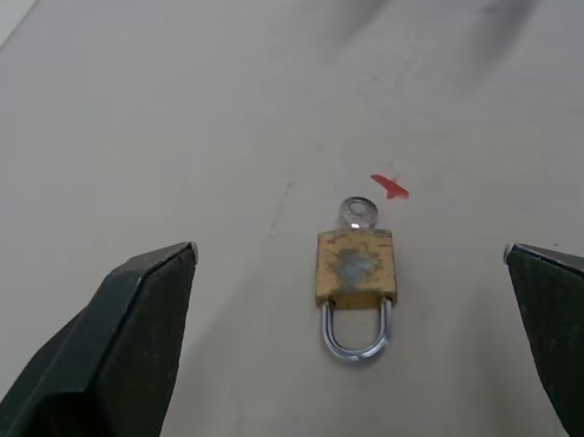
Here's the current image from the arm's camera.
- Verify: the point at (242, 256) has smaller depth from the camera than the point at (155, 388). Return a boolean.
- false
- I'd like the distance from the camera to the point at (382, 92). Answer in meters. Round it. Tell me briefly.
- Roughly 0.18 m.
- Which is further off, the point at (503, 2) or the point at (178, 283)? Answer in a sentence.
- It's the point at (503, 2).
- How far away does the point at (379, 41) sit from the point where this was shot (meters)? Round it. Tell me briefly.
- 0.20 m.
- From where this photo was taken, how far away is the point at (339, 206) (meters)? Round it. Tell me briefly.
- About 0.14 m.
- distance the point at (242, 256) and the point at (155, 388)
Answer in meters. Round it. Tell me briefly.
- Around 0.06 m.
